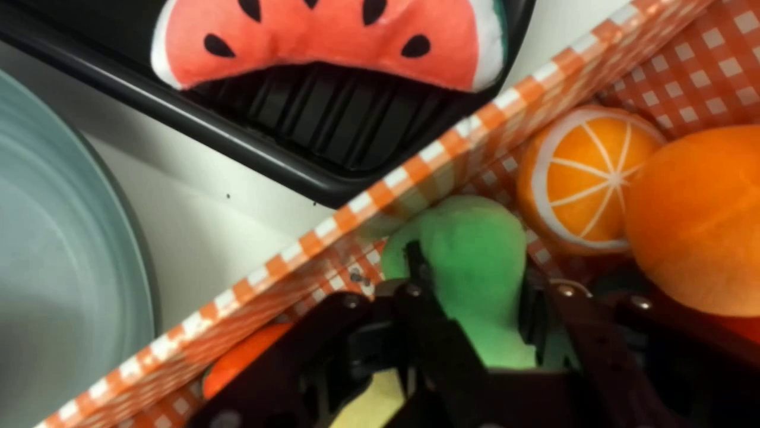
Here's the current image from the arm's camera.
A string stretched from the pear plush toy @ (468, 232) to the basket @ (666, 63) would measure 3 inches.
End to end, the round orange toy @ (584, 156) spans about 2 inches.
